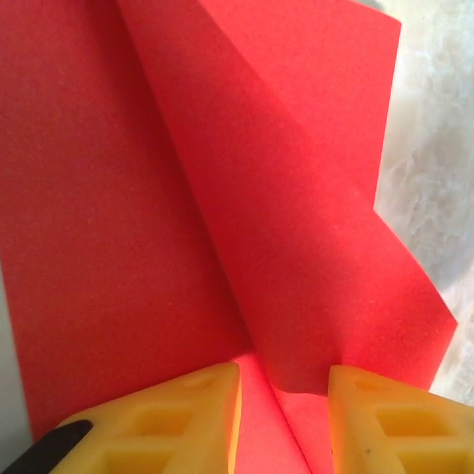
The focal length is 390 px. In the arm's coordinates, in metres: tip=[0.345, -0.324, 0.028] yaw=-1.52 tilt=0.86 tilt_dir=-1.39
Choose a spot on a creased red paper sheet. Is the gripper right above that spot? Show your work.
Creased red paper sheet: at (188, 226)
Spot straight below the gripper: (283, 380)
Gap right in the image: about -0.017 m
Gap up in the image: about 0.041 m
Image right, in the arm's axes = (cos(yaw), sin(yaw)) = (cos(-1.52), sin(-1.52)) = (0.051, -0.999)
Image up, in the arm's axes = (-sin(yaw), cos(yaw)) = (0.999, 0.051)
Move = gap right * image right + gap up * image up = -0.017 * (0.051, -0.999) + 0.041 * (0.999, 0.051) = (0.040, 0.019) m
Goal = tip + move = (0.345, -0.324) + (0.040, 0.019) = (0.385, -0.305) m
Distance to move = sqrt(0.040^2 + 0.019^2) = 0.044 m
Lined up (within 0.02 m)? 0.044 >= 0.02, so no
